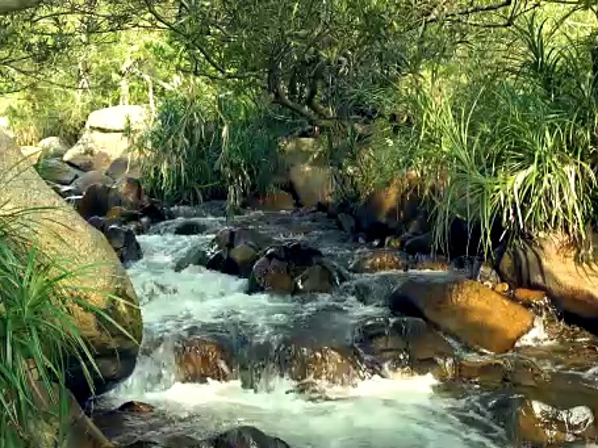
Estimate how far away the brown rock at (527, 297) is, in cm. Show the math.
Opposite edges: (511, 294), (546, 298)
Real size ~ 28.1 cm
Apparent size = sqrt((546 - 511)**2 + (298 - 294)**2) = 35 px
Focal length ~ 800 px
Distance = focal length * real size / apparent size = 800 * 28.1 / 35 = 642.3 cm
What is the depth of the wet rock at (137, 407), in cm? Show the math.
Opposite edges: (117, 407), (154, 410)
Real size ~ 23.6 cm
Apparent size = sqrt((154 - 117)**2 + (410 - 407)**2) = 37 px
Distance = focal length * real size / apparent size = 800 * 23.6 / 37 = 510.3 cm
